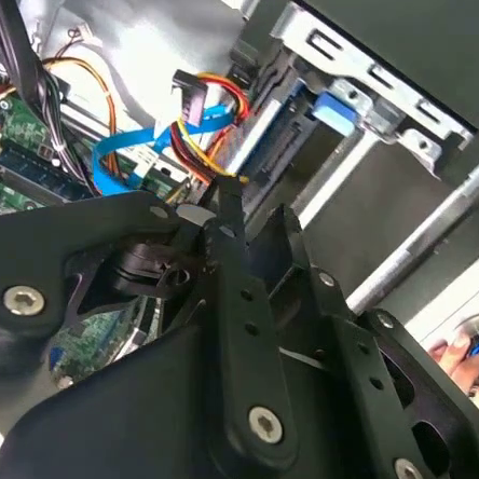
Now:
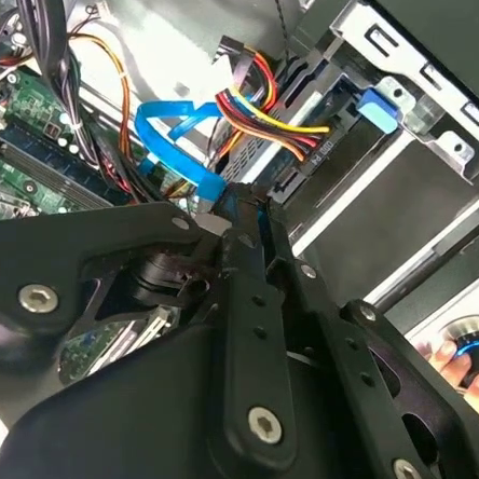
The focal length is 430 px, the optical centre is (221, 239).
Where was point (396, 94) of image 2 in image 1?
[351, 96]
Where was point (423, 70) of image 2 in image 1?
[371, 71]
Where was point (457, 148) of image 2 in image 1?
[422, 145]
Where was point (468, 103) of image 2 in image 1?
[423, 100]
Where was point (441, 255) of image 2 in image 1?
[417, 255]
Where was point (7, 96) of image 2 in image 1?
[0, 122]
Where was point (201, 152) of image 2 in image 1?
hidden
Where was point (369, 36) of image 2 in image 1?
[311, 41]
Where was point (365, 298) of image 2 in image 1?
[345, 303]
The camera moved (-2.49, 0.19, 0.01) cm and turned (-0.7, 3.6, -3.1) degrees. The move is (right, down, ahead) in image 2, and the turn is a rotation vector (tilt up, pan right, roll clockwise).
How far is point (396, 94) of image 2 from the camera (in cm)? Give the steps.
In image 1: (351, 96)
Lens distortion: small
With the camera's turn undone = (351, 96) rotated by (0.7, -3.6, 3.1) degrees = (330, 99)
Parallax in x = 330 - 396 = -66 px
Pixels from centre = 330 - 221 = 109 px
Depth = (focal length × move right - pixels from centre × move ahead) / parallax = (430 × (-2.49) - 109 × 0.01) / (-66) = (-1070.7 - 1.09) / (-66) = -1071.79 / (-66) = 16.2 cm
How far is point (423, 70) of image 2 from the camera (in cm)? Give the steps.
In image 1: (371, 71)
Lens distortion: small
With the camera's turn undone = (371, 71) rotated by (0.7, -3.6, 3.1) degrees = (351, 76)
Parallax in x = 351 - 423 = -72 px
Pixels from centre = 351 - 221 = 130 px
Depth = (focal length × move right - pixels from centre × move ahead) / parallax = (430 × (-2.49) - 130 × 0.01) / (-72) = (-1070.7 - 1.3) / (-72) = -1072 / (-72) = 14.9 cm
